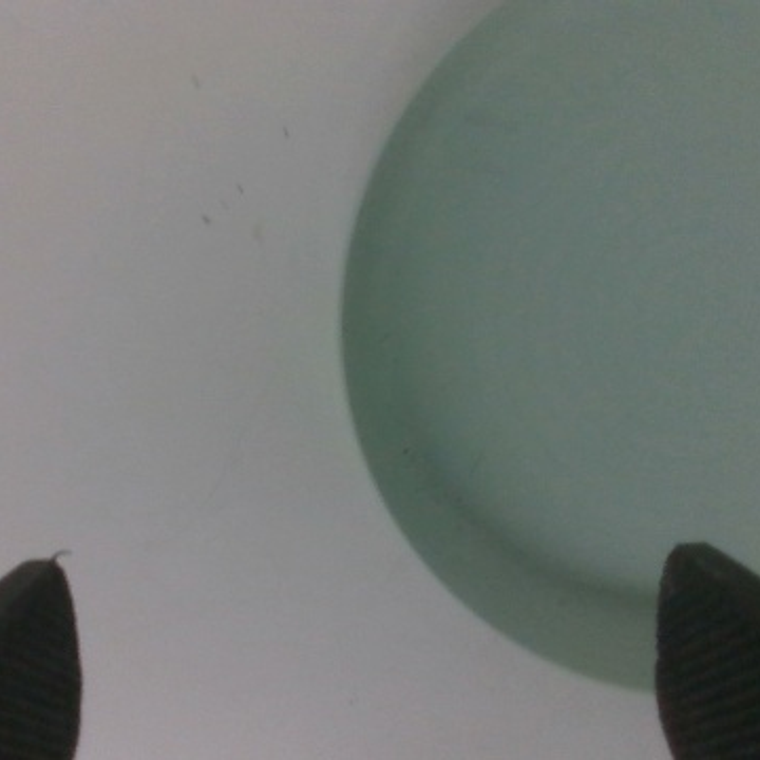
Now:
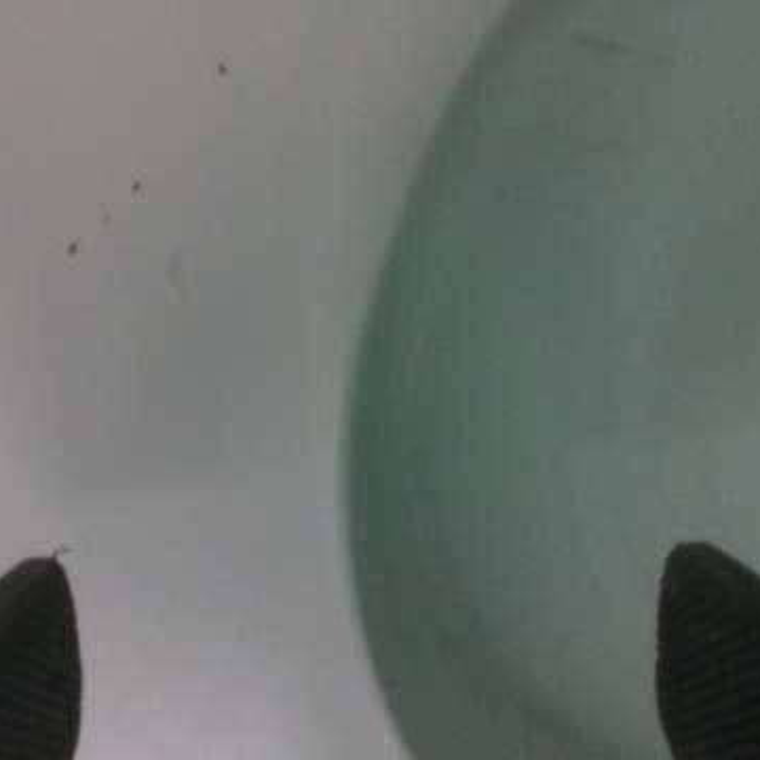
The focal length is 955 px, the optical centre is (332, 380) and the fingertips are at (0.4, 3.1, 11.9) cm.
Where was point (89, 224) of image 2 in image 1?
[215, 208]
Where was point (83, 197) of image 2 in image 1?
[213, 193]
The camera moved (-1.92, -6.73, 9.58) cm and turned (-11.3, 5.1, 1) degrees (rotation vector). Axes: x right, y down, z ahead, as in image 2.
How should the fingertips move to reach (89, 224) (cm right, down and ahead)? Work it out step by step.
In image 1: (215, 208)
Lens distortion: small
Without the rotation = (215, 208) rotated by (11.3, -5.1, -1) degrees = (113, 2)
Shift in y = 2 - 224 = -222 px
Pixels from centre = 2 - 380 = -378 px
Depth = (focal length * move down - pixels from centre * move ahead) / shift = (955 * (-6.73) - (-378) * 9.58) / (-222) = (-6427.15 - (-3621.24)) / (-222) = -2805.91 / (-222) = 12.6 cm
Right of the camera = (x - centre x) * depth / focal length = (89 - 332) * 12.6 / 955 = -3.2 cm
Down from the camera = (y - centre y) * depth / focal length = (224 - 380) * 12.6 / 955 = -2.1 cm
Offset = (right, down, depth) - fingertips = (-3.2, -2.1, 12.6) - (0.4, 3.1, 11.9) = (-3.6, -5.2, 0.7) cm
Between the fingers? no
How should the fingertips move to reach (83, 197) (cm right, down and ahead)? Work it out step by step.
In image 1: (213, 193)
Lens distortion: small
Without the rotation = (213, 193) rotated by (11.3, -5.1, -1) degrees = (110, -15)
Shift in y = -15 - 197 = -212 px
Pixels from centre = -15 - 380 = -395 px
Depth = (focal length * move down - pixels from centre * move ahead) / shift = (955 * (-6.73) - (-395) * 9.58) / (-212) = (-6427.15 - (-3784.1)) / (-212) = -2643.05 / (-212) = 12.5 cm
Right of the camera = (x - centre x) * depth / focal length = (83 - 332) * 12.5 / 955 = -3.3 cm
Down from the camera = (y - centre y) * depth / focal length = (197 - 380) * 12.5 / 955 = -2.4 cm
Offset = (right, down, depth) - fingertips = (-3.3, -2.4, 12.5) - (0.4, 3.1, 11.9) = (-3.7, -5.5, 0.6) cm
Between the fingers? no
